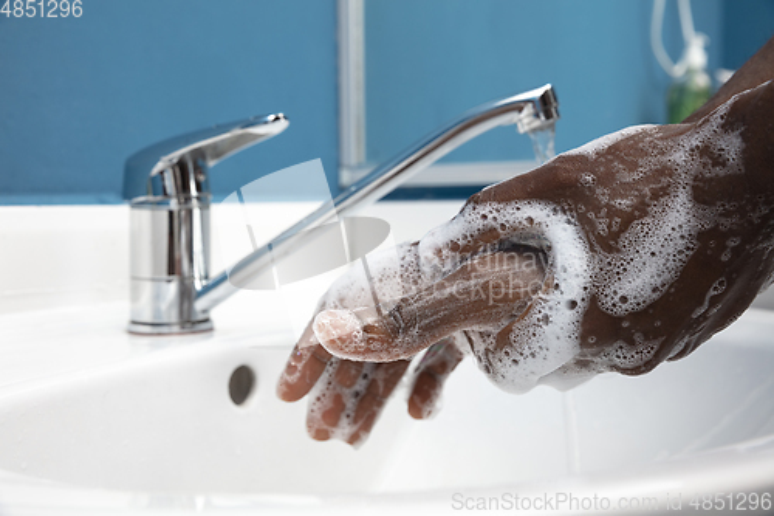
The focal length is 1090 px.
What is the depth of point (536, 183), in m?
0.439
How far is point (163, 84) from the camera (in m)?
0.694
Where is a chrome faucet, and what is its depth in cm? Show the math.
Pixel: (189, 203)
Edges: (130, 262), (551, 92)
Span in the image = √((551 − 130)² + (262 − 92)²) = 454 px
Real span ≈ 24.3 cm
Depth = focal length × real span ÷ span in the image = 1090 × 24.3 ÷ 454 = 58.3 cm
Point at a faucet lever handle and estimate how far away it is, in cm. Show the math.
Pixel: (194, 157)
Edges: (124, 186), (285, 116)
Span in the image = √((285 − 124)² + (186 − 116)²) = 176 px
Real span ≈ 9.3 cm
Depth = focal length × real span ÷ span in the image = 1090 × 9.3 ÷ 176 = 57.6 cm
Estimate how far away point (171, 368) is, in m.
0.552
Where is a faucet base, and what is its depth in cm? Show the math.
Pixel: (169, 327)
Edges: (127, 329), (212, 327)
Span in the image = √((212 − 127)² + (329 − 327)²) = 85 px
Real span ≈ 4.7 cm
Depth = focal length × real span ÷ span in the image = 1090 × 4.7 ÷ 85 = 60.3 cm
